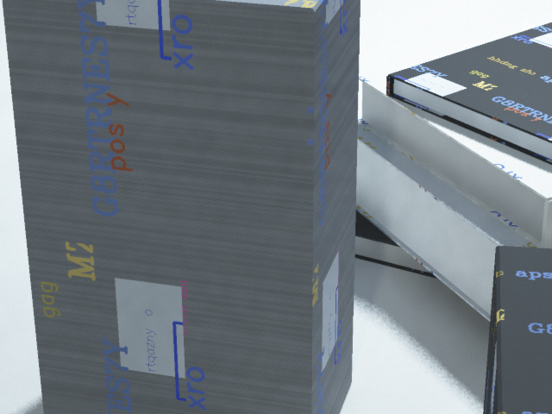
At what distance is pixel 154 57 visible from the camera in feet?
1.27

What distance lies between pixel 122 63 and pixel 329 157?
0.07m

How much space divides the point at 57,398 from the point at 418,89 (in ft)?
0.65

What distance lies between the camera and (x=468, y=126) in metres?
0.54

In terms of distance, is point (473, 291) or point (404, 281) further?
point (404, 281)

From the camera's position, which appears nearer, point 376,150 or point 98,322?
point 98,322

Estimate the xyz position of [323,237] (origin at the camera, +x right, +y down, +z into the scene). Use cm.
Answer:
(1.5, 0.9, 41.6)

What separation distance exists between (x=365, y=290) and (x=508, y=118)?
9.3cm

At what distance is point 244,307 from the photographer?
1.372 ft

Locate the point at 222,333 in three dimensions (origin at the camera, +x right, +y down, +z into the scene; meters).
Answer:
(-0.017, 0.039, 0.425)

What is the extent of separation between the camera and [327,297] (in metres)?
0.43

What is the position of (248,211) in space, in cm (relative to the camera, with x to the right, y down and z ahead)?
(-0.8, 0.1, 40.3)

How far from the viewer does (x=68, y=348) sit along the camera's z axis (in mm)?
444

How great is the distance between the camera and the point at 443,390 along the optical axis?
0.49 m

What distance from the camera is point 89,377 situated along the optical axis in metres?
0.45

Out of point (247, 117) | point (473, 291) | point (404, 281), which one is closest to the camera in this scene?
point (247, 117)

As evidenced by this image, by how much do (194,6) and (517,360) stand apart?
15.3 centimetres

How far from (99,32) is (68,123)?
32mm

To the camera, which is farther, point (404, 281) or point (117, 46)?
point (404, 281)

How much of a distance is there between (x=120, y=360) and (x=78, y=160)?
0.232 ft

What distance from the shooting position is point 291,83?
381 millimetres

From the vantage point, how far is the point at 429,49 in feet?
2.64

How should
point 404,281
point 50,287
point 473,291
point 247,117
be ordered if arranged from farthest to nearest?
point 404,281, point 473,291, point 50,287, point 247,117
